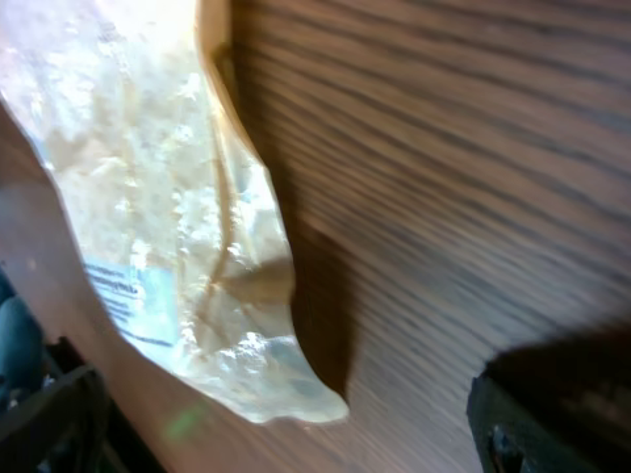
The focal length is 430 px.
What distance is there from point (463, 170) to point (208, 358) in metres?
0.085

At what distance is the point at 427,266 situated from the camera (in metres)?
0.097

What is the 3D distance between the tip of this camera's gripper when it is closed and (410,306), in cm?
3.3

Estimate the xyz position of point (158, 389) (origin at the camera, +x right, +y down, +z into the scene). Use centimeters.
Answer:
(-9.3, 9.1, 25.0)

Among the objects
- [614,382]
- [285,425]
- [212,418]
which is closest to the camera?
[614,382]

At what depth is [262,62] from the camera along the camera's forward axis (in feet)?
0.354

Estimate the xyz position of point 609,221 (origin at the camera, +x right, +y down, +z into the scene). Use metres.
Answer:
(0.048, -0.002, 0.071)

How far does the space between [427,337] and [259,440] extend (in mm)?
114

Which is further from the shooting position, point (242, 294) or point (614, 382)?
point (242, 294)

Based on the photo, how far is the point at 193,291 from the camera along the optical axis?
0.118 metres

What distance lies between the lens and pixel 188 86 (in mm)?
106

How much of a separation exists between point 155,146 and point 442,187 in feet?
0.254

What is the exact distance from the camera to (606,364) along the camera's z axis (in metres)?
0.079

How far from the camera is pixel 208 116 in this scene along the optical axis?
10.6cm

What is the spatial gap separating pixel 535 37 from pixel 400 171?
3.5 centimetres

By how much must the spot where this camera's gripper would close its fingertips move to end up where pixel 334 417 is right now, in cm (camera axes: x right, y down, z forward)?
(1.0, 2.4, 4.2)

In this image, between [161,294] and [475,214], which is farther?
[161,294]

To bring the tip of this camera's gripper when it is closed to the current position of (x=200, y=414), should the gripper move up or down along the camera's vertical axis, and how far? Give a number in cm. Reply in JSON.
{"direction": "down", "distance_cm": 5.8}

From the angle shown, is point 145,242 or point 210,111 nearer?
point 210,111

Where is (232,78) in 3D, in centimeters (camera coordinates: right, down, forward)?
(-2.2, -4.2, 11.1)

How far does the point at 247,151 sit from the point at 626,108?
0.245 feet

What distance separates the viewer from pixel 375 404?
12.5 cm

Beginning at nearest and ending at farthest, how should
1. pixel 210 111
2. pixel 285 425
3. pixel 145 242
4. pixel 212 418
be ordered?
pixel 210 111, pixel 145 242, pixel 285 425, pixel 212 418

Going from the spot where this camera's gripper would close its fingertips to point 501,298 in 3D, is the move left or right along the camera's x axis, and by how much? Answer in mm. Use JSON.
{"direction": "right", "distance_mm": 41}

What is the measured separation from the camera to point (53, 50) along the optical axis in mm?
136

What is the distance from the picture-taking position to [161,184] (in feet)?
0.387

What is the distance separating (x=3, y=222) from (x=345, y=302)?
16.10 inches
